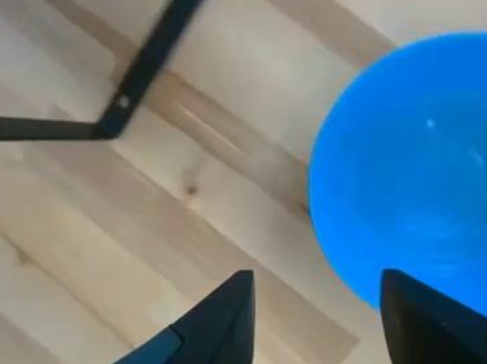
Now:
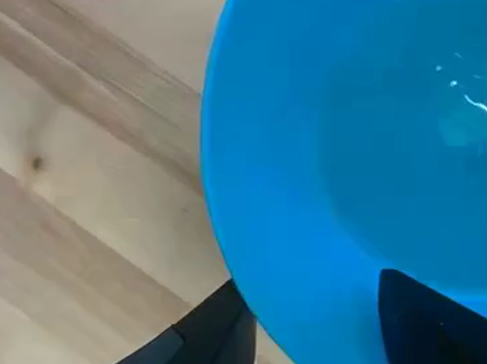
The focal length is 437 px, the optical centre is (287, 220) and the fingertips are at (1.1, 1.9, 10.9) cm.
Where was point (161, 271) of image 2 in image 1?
[261, 256]
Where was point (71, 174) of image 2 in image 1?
[212, 197]
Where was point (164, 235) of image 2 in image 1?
[265, 234]
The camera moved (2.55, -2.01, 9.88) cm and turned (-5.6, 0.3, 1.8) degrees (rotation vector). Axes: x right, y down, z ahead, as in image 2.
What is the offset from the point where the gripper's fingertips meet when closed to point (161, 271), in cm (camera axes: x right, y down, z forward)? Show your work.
Same point in image 1: (261, 256)
Lens distortion: small
Corrected for the turn = (261, 256) rotated by (5.6, -0.3, -1.8) degrees = (259, 214)
Parallax in x = 259 - 161 = 98 px
Pixels from centre = 259 - 287 = -28 px
Depth = (focal length * move right - pixels from centre * move ahead) / parallax = (437 * 2.55 - (-28) * 9.88) / 98 = (1114.35 - (-276.64)) / 98 = 1390.99 / 98 = 14.2 cm
Right of the camera = (x - centre x) * depth / focal length = (161 - 287) * 14.2 / 437 = -4.1 cm
Down from the camera = (y - centre y) * depth / focal length = (271 - 220) * 14.2 / 437 = 1.7 cm
From the fingertips = (right, down, depth) - fingertips = (-4.1, 1.7, 14.2) - (1.1, 1.9, 10.9) = (-5.2, -0.2, 3.3) cm
Between the fingers? no
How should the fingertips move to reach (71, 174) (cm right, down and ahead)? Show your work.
Same point in image 1: (212, 197)
Lens distortion: small
Corrected for the turn = (212, 197) rotated by (5.6, -0.3, -1.8) degrees = (208, 156)
Parallax in x = 208 - 71 = 137 px
Pixels from centre = 208 - 287 = -79 px
Depth = (focal length * move right - pixels from centre * move ahead) / parallax = (437 * 2.55 - (-79) * 9.88) / 137 = (1114.35 - (-780.52)) / 137 = 1894.87 / 137 = 13.8 cm
Right of the camera = (x - centre x) * depth / focal length = (71 - 287) * 13.8 / 437 = -6.8 cm
Down from the camera = (y - centre y) * depth / focal length = (174 - 220) * 13.8 / 437 = -1.5 cm
From the fingertips = (right, down, depth) - fingertips = (-6.8, -1.5, 13.8) - (1.1, 1.9, 10.9) = (-7.9, -3.4, 2.9) cm
Between the fingers? no
